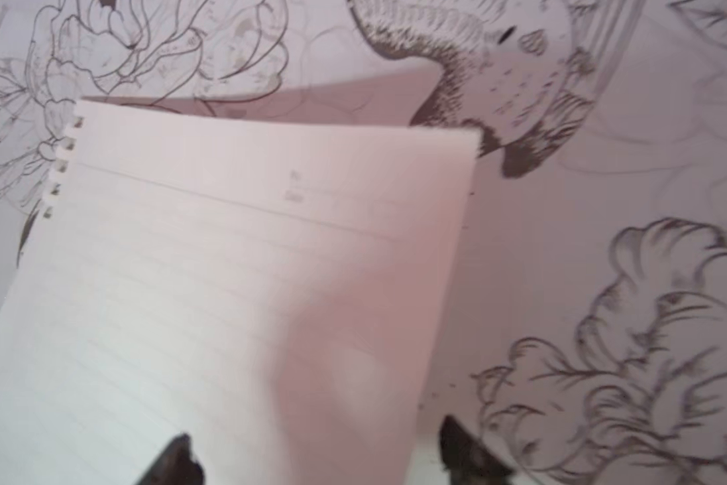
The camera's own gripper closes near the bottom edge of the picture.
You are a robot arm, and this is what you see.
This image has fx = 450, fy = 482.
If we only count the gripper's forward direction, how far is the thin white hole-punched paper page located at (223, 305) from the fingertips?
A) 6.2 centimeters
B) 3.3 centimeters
A
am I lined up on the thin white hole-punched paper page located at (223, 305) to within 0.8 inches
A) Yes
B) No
B
